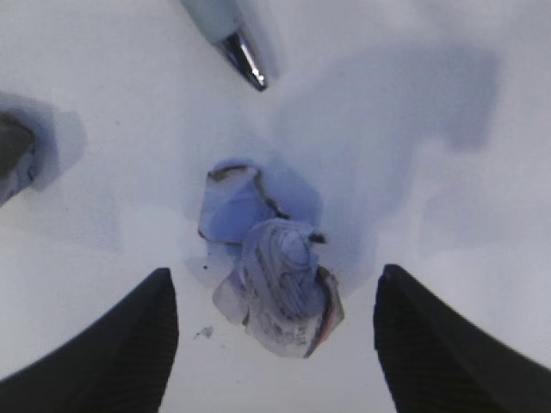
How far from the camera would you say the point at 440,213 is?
136 millimetres

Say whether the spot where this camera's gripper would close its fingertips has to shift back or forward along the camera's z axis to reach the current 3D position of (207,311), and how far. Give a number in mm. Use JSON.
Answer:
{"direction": "forward", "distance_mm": 33}

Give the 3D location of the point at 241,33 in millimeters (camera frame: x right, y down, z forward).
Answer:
(-9, -38, 103)

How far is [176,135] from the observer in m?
0.123

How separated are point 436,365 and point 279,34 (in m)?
0.085

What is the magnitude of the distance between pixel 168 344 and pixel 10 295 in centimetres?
7.9

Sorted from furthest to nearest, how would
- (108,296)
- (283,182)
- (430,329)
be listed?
(108,296), (283,182), (430,329)

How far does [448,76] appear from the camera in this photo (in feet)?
0.380

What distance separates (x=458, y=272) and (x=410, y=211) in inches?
1.23

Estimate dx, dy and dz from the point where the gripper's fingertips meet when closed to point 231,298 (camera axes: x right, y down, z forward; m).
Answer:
(-0.014, 0.010, 0.018)

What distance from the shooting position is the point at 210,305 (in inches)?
6.04

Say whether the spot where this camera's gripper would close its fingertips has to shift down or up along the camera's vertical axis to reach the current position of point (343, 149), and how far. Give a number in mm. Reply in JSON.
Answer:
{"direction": "up", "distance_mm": 38}

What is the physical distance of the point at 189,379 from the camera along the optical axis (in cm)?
17.1

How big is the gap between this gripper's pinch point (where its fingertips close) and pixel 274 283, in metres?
0.005

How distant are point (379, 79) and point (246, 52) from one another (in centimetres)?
3.7

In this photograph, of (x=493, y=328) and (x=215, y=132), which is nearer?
(x=215, y=132)

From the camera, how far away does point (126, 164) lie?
0.419 feet

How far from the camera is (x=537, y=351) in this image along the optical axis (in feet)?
0.534

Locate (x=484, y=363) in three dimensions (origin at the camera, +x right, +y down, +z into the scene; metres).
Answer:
(0.035, 0.029, 0.072)

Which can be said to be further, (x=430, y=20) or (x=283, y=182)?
(x=283, y=182)

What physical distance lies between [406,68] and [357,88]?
1.4cm

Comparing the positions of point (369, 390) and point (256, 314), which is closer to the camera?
point (256, 314)

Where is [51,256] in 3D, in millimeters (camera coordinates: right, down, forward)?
(-76, 23, 143)

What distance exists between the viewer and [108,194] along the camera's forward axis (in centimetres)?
13.2

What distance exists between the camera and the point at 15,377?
69 millimetres

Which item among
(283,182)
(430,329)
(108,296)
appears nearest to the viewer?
(430,329)

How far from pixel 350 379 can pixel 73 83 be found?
14.5cm
